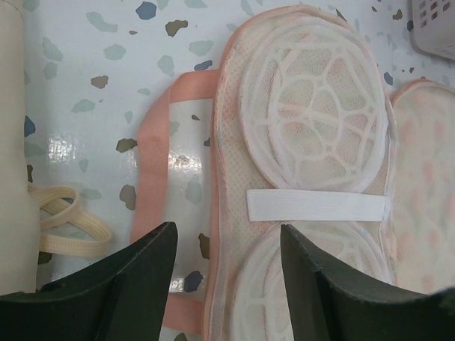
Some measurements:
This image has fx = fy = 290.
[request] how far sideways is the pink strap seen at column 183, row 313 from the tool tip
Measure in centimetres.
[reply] 3.2 centimetres left
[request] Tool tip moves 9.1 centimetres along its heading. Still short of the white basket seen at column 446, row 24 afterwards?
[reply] Yes
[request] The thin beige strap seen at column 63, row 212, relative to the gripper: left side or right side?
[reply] Left
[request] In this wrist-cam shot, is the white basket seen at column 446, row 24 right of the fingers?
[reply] Yes
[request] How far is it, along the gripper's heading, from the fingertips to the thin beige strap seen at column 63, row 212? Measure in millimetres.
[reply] Roughly 15 millimetres
